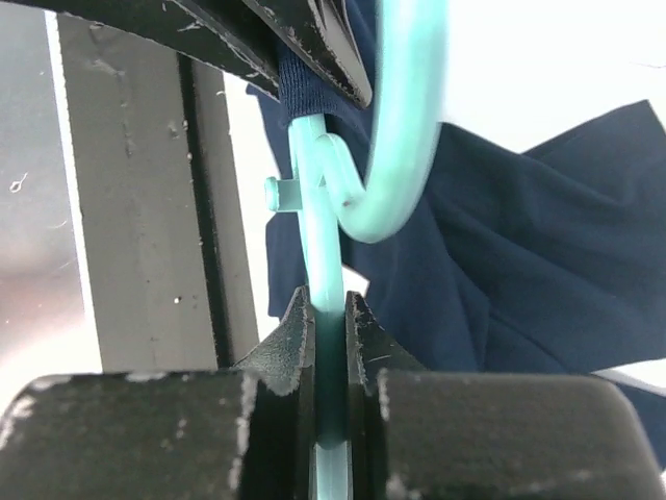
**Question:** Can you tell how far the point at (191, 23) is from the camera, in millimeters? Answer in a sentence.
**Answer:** The point at (191, 23) appears at a camera distance of 106 millimeters.

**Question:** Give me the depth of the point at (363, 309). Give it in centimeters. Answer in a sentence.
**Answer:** The range from the camera to the point at (363, 309) is 12.2 centimeters.

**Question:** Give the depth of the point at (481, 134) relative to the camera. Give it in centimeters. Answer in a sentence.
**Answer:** Looking through the camera, the point at (481, 134) is about 31.4 centimeters away.

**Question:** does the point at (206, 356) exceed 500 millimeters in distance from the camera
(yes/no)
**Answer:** No

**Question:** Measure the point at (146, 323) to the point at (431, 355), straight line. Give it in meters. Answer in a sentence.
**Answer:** The point at (146, 323) and the point at (431, 355) are 0.259 meters apart.

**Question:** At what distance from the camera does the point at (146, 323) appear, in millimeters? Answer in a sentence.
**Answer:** In this image, the depth of the point at (146, 323) is roughly 371 millimeters.

